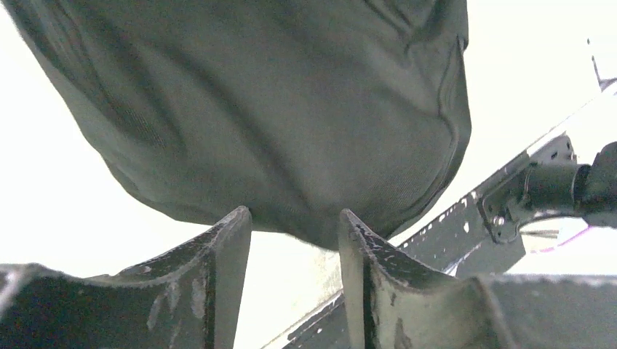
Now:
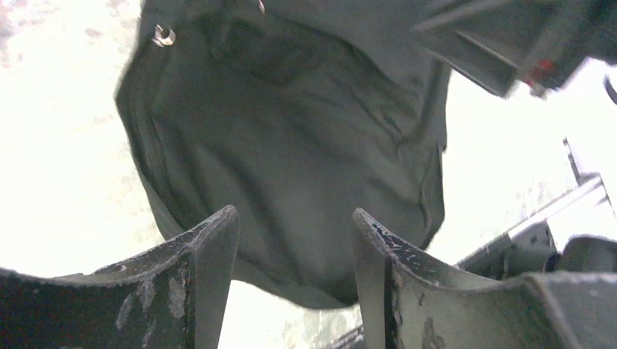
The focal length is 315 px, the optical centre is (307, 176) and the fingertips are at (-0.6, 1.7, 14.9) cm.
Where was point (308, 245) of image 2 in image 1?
[316, 170]
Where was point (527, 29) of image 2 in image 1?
out of view
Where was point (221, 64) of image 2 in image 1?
out of view
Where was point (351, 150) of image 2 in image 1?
[352, 53]
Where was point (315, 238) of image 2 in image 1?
[323, 162]
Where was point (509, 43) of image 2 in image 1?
out of view
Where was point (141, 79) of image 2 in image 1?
out of view
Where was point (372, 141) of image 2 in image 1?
[376, 40]
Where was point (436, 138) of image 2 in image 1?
[456, 31]
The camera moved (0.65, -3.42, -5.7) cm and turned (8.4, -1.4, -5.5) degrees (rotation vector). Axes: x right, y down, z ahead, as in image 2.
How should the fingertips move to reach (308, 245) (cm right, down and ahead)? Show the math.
Same point in image 1: (316, 170)
Lens distortion: small
With the camera's turn undone = (316, 170) rotated by (-8.4, 1.4, 5.5) degrees = (322, 218)
Parallax in y = 218 − 245 = -27 px
Pixels from centre = 218 − 176 = 42 px
Depth = (focal length × move down − pixels from centre × move ahead) ÷ parallax = (315 × (-3.42) − 42 × (-5.7)) ÷ (-27) = (-1077.3 − (-239.4)) ÷ (-27) = -837.9 ÷ (-27) = 31.0 cm
Right of the camera = (x − centre x) × depth ÷ focal length = (308 − 307) × 31.0 ÷ 315 = 0.1 cm
Down from the camera = (y − centre y) × depth ÷ focal length = (245 − 176) × 31.0 ÷ 315 = 6.8 cm
Offset = (right, down, depth) − fingertips = (0.1, 6.8, 31.0) − (-0.6, 1.7, 14.9) = (0.7, 5.1, 16.1) cm
Between the fingers? no
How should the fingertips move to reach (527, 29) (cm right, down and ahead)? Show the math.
Same point in image 1: out of view, so can't triangulate
Depth ≈ 17.9 cm
Right of the camera ≈ 12.7 cm
Down from the camera ≈ -8.5 cm
Offset = (right, down, depth) − fingertips = (12.7, -8.5, 17.9) − (-0.6, 1.7, 14.9) = (13.3, -10.2, 3.0) cm
Between the fingers? no
